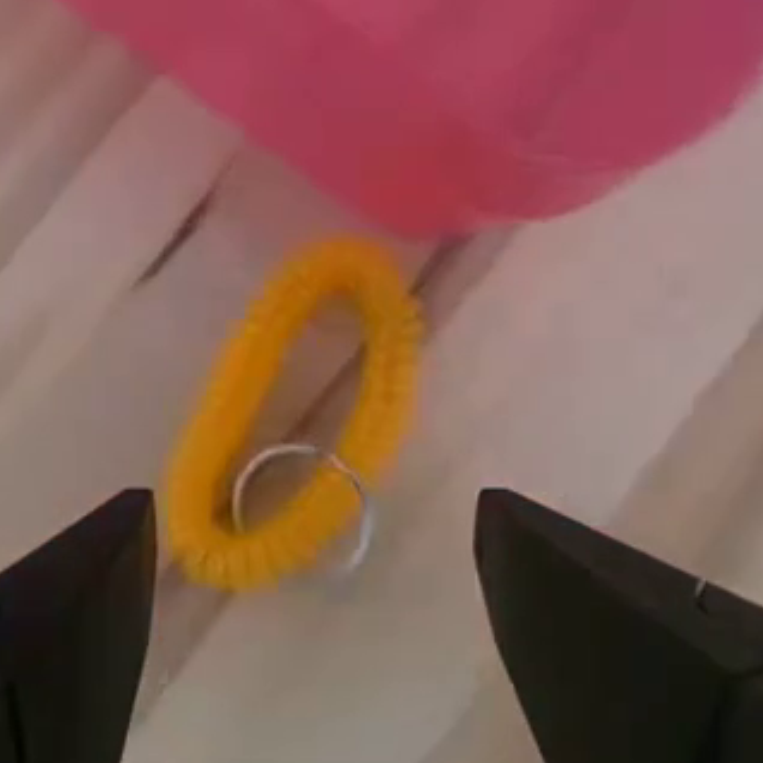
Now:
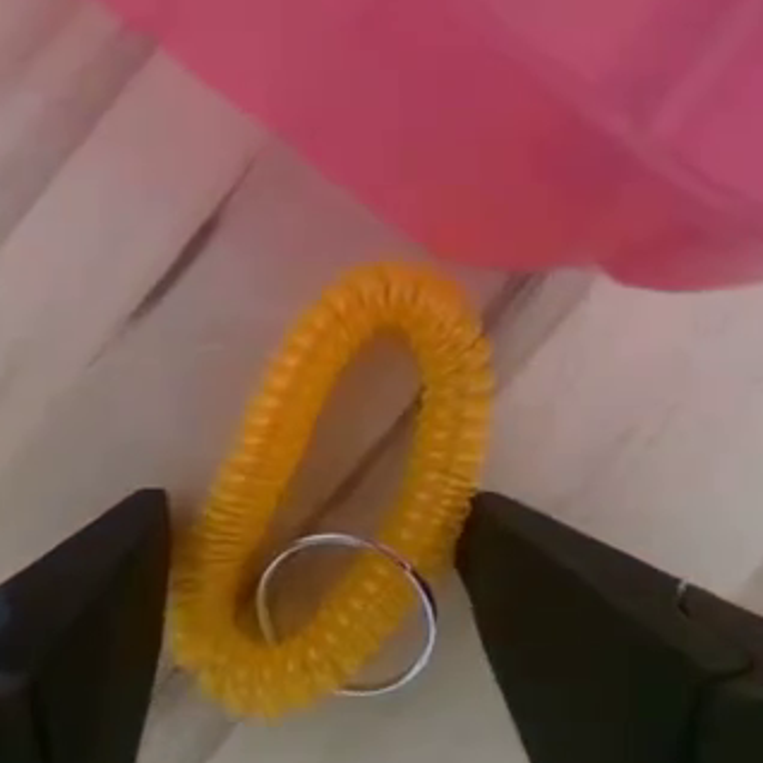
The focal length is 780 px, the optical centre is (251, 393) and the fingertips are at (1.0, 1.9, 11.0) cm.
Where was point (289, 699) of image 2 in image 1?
[258, 581]
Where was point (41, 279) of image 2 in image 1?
[70, 254]
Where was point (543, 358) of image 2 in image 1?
[471, 301]
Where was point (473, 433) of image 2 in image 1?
[407, 369]
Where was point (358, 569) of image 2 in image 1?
[315, 476]
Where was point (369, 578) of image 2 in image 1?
[323, 484]
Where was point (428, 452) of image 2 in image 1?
[371, 385]
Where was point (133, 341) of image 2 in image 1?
[140, 299]
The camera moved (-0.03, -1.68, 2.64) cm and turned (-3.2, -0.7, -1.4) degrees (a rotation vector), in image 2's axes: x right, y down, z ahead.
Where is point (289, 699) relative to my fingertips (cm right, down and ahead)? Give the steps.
Match in image 1: (258, 581)
Lens distortion: small
Without the rotation = (258, 581) rotated by (3.2, 0.7, 1.4) degrees = (263, 536)
Parallax in y = 536 - 699 = -163 px
Pixels from centre = 536 - 393 = 143 px
Depth = (focal length * move down - pixels from centre * move ahead) / parallax = (780 * (-1.68) - 143 * 2.64) / (-163) = (-1310.4 - 377.52) / (-163) = -1687.92 / (-163) = 10.4 cm
Right of the camera = (x - centre x) * depth / focal length = (289 - 251) * 10.4 / 780 = 0.5 cm
Down from the camera = (y - centre y) * depth / focal length = (699 - 393) * 10.4 / 780 = 4.1 cm
From the fingertips = (right, down, depth) - fingertips = (0.5, 4.1, 10.4) - (1.0, 1.9, 11.0) = (-0.5, 2.2, -0.6) cm
If I closed now, would that point be between the fingertips? no
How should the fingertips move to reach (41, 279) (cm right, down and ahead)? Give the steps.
Match in image 1: (70, 254)
Lens distortion: small
Without the rotation = (70, 254) rotated by (3.2, 0.7, 1.4) degrees = (82, 205)
Parallax in y = 205 - 279 = -74 px
Pixels from centre = 205 - 393 = -188 px
Depth = (focal length * move down - pixels from centre * move ahead) / parallax = (780 * (-1.68) - (-188) * 2.64) / (-74) = (-1310.4 - (-496.32)) / (-74) = -814.08 / (-74) = 11.0 cm
Right of the camera = (x - centre x) * depth / focal length = (41 - 251) * 11.0 / 780 = -3.0 cm
Down from the camera = (y - centre y) * depth / focal length = (279 - 393) * 11.0 / 780 = -1.6 cm
From the fingertips = (right, down, depth) - fingertips = (-3.0, -1.6, 11.0) - (1.0, 1.9, 11.0) = (-4.0, -3.5, 0.0) cm
If I closed now, would that point be between the fingertips? no
